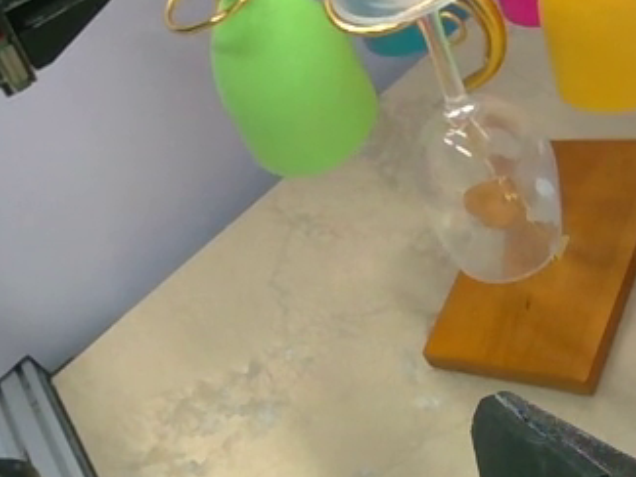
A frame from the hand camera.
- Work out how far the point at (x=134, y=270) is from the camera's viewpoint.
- 87.9 cm
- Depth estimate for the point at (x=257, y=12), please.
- 43.7 cm
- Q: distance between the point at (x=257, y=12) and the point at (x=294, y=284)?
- 36.2 cm
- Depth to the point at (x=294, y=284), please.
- 76.5 cm
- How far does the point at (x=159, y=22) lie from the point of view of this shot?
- 78.2 cm
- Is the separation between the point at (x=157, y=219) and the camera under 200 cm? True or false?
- True
